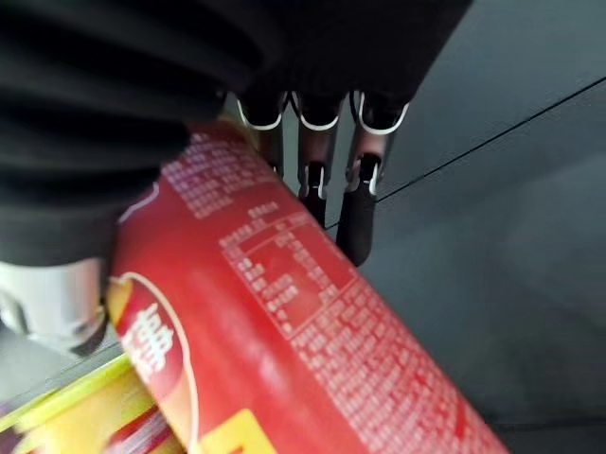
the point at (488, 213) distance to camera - 20.4 centimetres
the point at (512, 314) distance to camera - 20.9 centimetres
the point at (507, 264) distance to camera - 20.4 centimetres
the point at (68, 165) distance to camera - 4.7 centimetres
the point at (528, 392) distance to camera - 21.2 centimetres
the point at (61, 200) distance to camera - 5.0 centimetres
